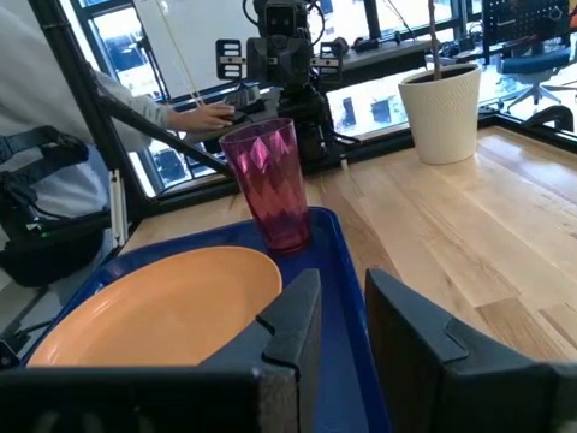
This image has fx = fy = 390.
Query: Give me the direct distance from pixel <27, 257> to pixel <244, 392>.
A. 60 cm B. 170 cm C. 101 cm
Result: C.
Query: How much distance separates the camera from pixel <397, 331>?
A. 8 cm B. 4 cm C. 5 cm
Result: A.
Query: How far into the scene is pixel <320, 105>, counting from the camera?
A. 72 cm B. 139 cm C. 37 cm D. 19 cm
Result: A.
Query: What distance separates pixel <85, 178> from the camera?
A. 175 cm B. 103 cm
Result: B.
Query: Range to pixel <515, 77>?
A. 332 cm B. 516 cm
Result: A.
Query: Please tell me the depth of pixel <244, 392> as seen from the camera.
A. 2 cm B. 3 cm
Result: B.
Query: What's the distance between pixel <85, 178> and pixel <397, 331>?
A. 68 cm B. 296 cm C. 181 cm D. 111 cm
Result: D.
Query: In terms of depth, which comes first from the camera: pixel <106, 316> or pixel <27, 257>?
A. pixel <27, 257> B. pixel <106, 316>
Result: B.
